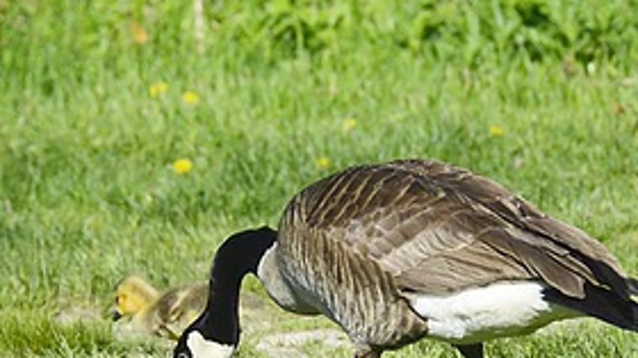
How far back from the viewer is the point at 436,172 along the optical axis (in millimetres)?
11167

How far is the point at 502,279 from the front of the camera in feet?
32.8

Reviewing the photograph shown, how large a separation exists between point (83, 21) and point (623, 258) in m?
8.27

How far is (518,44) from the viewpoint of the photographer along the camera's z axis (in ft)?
74.9

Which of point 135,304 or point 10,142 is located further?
point 10,142

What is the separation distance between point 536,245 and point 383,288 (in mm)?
784

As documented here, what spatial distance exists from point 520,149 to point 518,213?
30.8 ft

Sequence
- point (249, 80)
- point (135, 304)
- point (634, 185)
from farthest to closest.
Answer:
point (249, 80) > point (634, 185) > point (135, 304)

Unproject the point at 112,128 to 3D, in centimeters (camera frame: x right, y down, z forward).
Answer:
(-132, -32, 2129)

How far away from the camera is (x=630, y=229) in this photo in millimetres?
17309

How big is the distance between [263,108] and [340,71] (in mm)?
1271

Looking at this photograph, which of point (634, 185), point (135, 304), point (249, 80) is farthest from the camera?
point (249, 80)

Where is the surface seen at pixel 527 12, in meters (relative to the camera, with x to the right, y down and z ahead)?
(1.45, -1.16, 23.05)

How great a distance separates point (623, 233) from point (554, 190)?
1416 mm

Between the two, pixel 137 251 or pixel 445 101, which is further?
pixel 445 101

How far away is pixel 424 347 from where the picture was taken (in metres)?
14.5

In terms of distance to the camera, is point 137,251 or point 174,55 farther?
point 174,55

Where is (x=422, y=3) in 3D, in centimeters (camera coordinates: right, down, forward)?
(74, -126, 2367)

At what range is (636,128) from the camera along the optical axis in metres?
20.5

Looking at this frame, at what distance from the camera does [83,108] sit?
22.0 meters

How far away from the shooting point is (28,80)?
74.8 ft

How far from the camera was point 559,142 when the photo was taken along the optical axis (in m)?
20.1

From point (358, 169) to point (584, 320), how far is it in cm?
412
